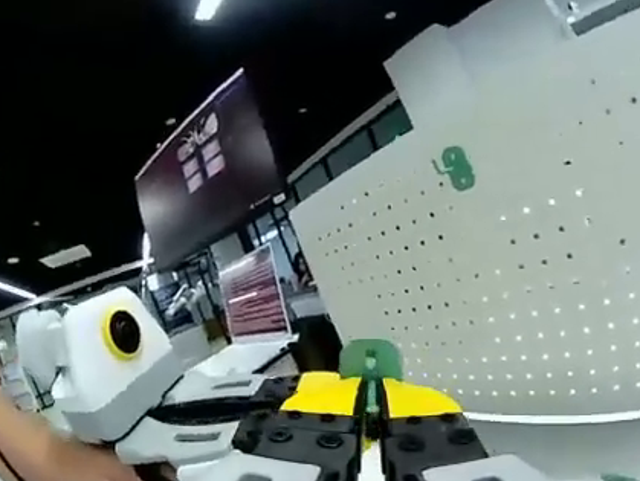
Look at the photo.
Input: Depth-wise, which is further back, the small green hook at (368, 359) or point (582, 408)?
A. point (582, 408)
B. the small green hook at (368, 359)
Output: A
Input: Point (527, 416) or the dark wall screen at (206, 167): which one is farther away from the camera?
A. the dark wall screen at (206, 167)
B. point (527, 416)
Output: A
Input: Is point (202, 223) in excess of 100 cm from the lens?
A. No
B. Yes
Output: A
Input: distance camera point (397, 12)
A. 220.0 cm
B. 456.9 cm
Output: A
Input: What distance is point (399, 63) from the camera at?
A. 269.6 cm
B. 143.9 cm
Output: A
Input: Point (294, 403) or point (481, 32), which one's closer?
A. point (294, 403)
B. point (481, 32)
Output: A
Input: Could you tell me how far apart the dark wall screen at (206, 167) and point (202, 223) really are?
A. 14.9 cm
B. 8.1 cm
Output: A
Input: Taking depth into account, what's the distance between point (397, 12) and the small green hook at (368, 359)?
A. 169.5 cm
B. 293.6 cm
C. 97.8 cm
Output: B
